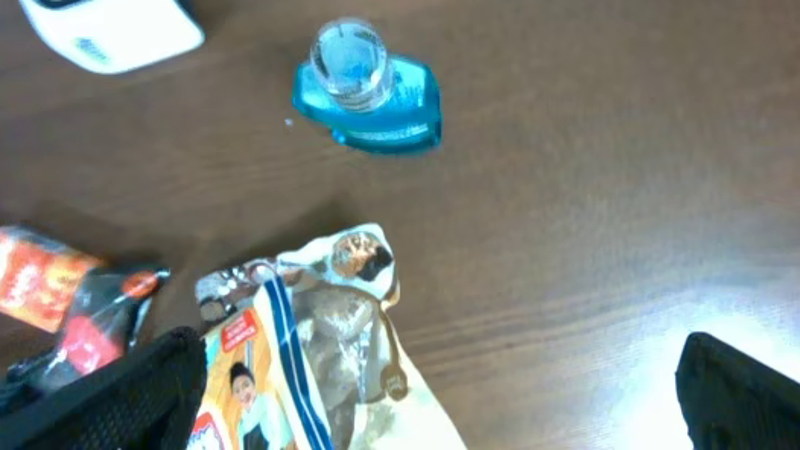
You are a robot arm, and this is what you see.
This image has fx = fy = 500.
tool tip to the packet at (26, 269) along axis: 20.6cm.
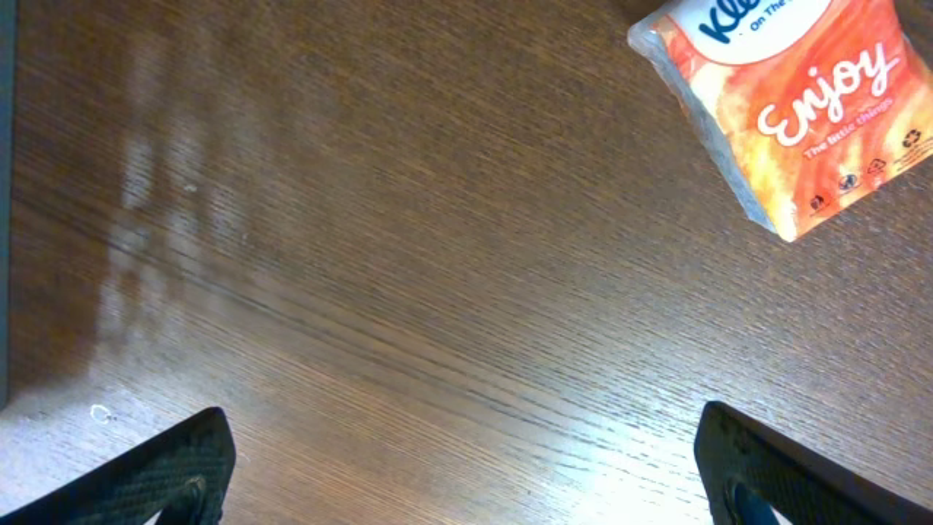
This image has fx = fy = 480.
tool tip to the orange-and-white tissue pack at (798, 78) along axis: 5.4cm.
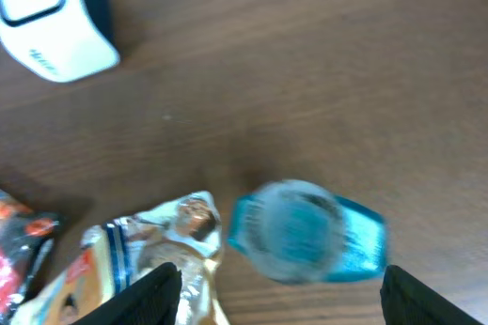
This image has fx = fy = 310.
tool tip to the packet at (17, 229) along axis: 15.7cm.
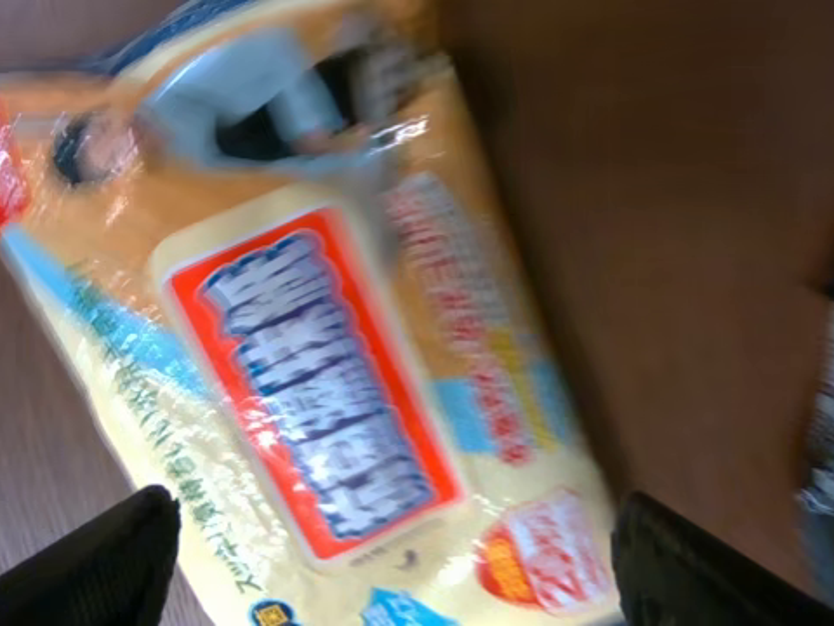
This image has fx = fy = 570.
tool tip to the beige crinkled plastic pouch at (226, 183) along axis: 6.2cm.
